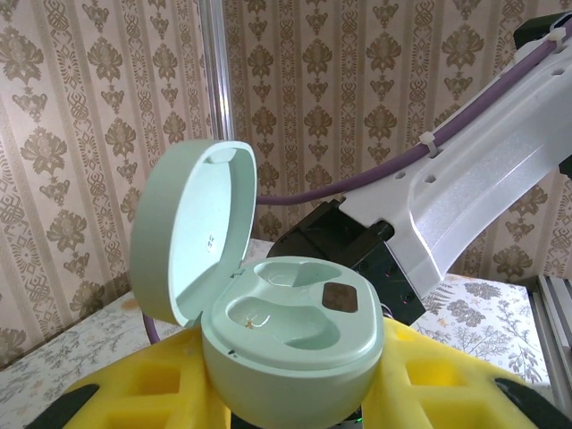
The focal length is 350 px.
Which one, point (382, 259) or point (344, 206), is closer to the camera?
point (382, 259)

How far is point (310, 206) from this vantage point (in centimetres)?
86.9

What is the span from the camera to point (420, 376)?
68mm

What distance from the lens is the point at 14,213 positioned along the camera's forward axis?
1.681 ft

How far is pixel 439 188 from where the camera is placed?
0.178 m

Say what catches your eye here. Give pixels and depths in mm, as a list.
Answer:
- mint-green charging case (286, 332): 73 mm

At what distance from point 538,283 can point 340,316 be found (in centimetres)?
77.2

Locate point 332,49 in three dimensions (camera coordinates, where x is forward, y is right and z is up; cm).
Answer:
(72.4, 9.0, 34.6)

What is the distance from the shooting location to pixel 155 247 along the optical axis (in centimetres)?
6.4

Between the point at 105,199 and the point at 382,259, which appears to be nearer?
the point at 382,259

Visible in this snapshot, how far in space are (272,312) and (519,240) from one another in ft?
2.479

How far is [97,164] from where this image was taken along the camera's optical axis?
62.2 centimetres

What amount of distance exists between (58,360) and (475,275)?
0.784m

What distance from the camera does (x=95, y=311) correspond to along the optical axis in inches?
25.58

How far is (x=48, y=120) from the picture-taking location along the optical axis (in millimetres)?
539

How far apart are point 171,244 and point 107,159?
0.661 metres

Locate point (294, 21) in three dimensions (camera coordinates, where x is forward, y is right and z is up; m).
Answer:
(0.738, 0.012, 0.414)

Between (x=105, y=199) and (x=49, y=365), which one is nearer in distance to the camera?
(x=49, y=365)
